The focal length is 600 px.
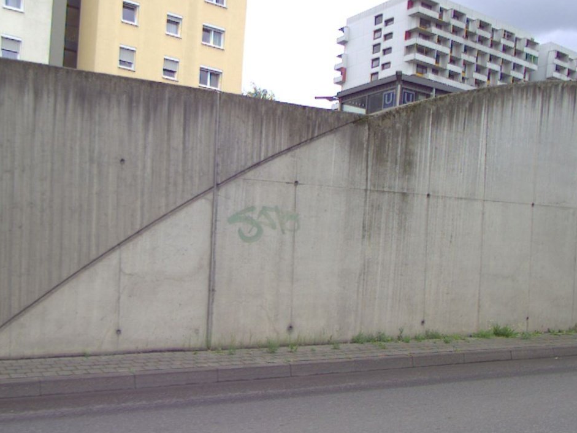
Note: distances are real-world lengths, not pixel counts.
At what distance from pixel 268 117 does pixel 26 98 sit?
10.6 ft

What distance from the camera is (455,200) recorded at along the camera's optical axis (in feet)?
34.3

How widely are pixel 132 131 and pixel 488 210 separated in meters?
6.52

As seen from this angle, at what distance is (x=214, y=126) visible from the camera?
7912 millimetres

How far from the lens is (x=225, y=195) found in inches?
313

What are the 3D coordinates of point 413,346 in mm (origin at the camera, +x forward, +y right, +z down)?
(8627, 1716, 1751)

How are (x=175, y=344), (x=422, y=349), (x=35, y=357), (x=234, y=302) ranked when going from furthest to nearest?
(x=422, y=349), (x=234, y=302), (x=175, y=344), (x=35, y=357)

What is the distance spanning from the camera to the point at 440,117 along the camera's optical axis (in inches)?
404

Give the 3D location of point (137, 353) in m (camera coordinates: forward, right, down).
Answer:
(7.08, -1.83, 1.59)

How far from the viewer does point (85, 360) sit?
6371 millimetres

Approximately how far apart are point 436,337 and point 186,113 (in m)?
5.09

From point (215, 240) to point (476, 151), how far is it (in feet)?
16.9

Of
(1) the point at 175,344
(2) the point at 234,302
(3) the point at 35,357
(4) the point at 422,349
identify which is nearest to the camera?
(3) the point at 35,357

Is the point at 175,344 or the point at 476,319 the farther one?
the point at 476,319

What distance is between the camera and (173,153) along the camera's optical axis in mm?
7533

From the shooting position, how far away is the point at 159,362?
658cm

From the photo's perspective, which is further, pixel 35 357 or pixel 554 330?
pixel 554 330

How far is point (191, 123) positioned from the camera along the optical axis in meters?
7.66

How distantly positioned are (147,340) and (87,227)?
5.05 feet

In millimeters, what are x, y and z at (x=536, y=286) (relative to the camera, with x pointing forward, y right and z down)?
(11622, 4433, 1248)

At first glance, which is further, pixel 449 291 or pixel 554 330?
pixel 554 330

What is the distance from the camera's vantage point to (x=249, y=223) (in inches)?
321

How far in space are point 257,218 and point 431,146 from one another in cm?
344
